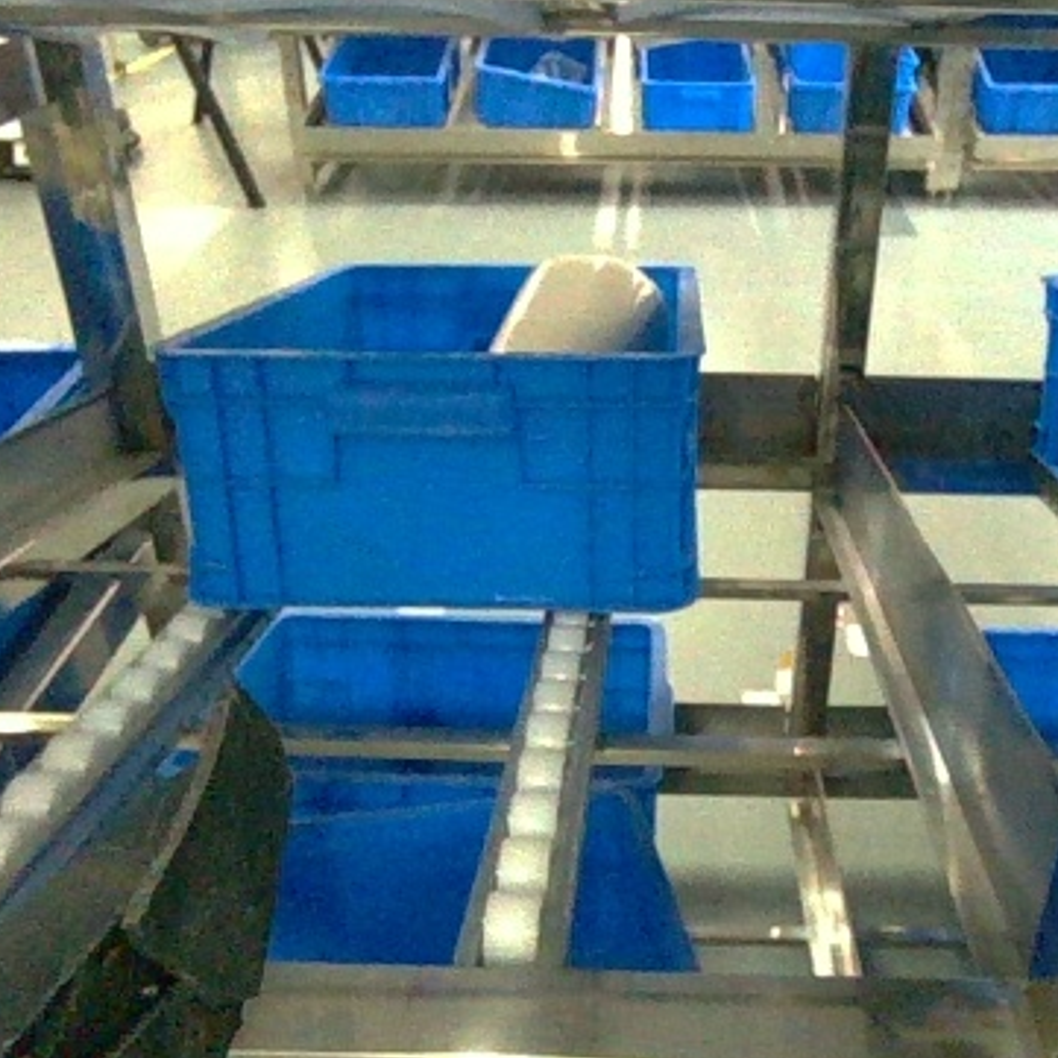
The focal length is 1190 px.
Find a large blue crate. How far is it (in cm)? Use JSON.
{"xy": [373, 464], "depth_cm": 70.3}
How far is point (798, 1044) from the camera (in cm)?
42.7
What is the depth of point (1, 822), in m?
0.530
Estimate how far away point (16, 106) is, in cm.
93.1
